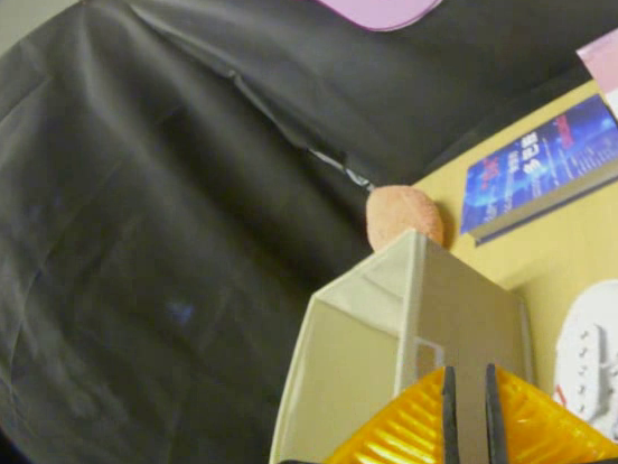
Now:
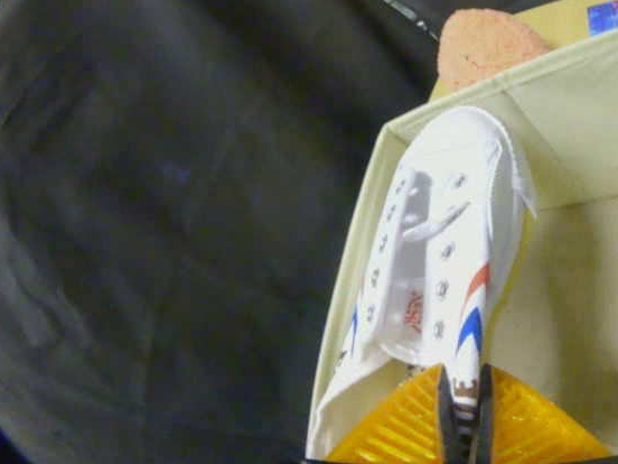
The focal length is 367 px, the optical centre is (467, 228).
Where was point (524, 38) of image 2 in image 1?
[415, 211]
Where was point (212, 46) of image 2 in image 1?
[206, 216]
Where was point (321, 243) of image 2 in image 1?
hidden
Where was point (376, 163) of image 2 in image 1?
[308, 324]
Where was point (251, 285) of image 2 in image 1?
[252, 397]
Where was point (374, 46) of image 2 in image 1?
[329, 212]
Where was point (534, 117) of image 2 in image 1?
[377, 287]
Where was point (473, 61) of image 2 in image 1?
[382, 234]
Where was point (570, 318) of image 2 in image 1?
hidden
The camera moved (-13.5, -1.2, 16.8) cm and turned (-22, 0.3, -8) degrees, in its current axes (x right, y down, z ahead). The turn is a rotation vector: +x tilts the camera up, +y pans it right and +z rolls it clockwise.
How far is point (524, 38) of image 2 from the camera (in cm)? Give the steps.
Same point in image 1: (415, 211)
Lens distortion: too large to triangulate
Depth ~ 36.6 cm
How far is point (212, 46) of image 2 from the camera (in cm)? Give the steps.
Same point in image 1: (206, 216)
Lens distortion: too large to triangulate
Depth ~ 41.3 cm
